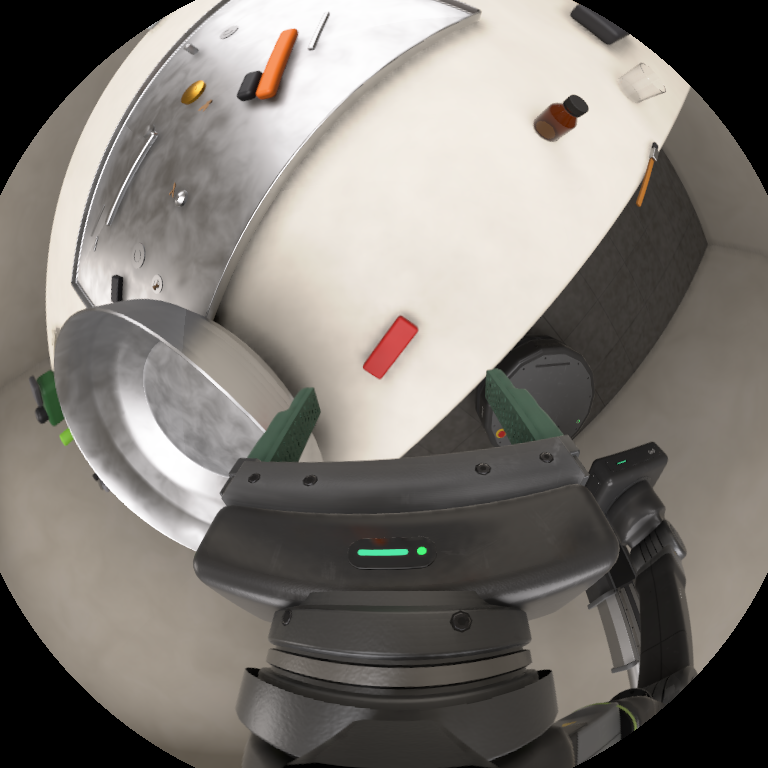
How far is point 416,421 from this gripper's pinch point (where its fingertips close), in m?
0.25

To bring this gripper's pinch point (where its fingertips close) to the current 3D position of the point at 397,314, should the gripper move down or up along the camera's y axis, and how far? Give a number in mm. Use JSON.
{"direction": "up", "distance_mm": 97}

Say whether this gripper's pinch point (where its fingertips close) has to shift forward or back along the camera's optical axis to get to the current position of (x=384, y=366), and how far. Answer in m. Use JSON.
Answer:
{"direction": "forward", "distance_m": 0.184}

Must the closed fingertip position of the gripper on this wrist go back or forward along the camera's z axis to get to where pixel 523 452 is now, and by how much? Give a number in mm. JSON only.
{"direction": "back", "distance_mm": 95}

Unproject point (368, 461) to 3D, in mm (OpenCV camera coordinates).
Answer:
(-5, 24, 77)

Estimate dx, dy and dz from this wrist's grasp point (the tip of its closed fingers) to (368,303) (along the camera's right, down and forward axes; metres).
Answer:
(-0.031, -0.112, 0.166)

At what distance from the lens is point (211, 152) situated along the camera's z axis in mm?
220

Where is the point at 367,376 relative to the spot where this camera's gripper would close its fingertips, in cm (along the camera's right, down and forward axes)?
(-3.5, -1.6, 21.3)

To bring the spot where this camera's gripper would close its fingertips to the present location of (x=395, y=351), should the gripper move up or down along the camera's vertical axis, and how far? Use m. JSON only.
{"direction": "up", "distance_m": 0.048}

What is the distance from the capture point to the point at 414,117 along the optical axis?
0.21m

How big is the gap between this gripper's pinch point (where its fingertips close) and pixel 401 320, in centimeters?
17.8

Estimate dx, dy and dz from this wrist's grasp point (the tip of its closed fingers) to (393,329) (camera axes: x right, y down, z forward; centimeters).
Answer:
(0.2, -7.5, 16.1)

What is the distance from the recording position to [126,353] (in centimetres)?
29.9

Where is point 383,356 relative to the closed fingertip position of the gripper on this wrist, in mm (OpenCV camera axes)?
(-11, -42, 178)

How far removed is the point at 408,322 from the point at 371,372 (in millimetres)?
85

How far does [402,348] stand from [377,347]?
0.108 feet

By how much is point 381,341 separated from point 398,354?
0.03 meters

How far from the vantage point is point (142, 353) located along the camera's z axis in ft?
1.06

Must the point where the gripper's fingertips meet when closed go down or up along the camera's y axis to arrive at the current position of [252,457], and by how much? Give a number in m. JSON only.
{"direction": "down", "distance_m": 0.028}

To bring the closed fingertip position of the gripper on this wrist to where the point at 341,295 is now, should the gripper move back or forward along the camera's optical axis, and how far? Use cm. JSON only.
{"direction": "forward", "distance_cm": 16.4}
